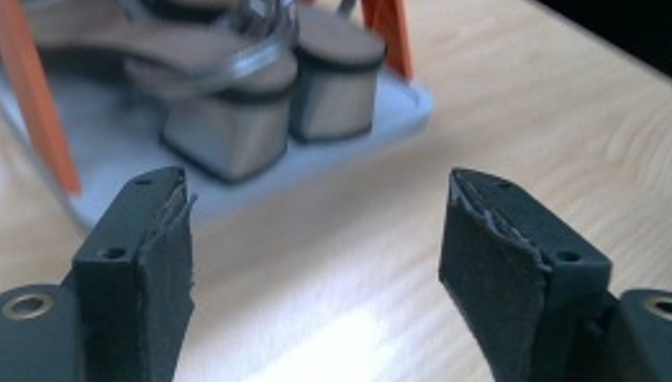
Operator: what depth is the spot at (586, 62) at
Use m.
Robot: Its depth is about 0.517 meters.
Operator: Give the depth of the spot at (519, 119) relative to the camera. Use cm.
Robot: 41.4 centimeters or so.
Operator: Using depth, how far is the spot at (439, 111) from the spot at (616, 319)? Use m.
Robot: Roughly 0.324 meters in a straight line.
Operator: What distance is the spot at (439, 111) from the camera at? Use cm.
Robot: 39.1 centimeters, roughly.
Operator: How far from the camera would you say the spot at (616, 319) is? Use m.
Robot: Roughly 0.075 meters.
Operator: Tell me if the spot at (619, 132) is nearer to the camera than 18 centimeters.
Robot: No.
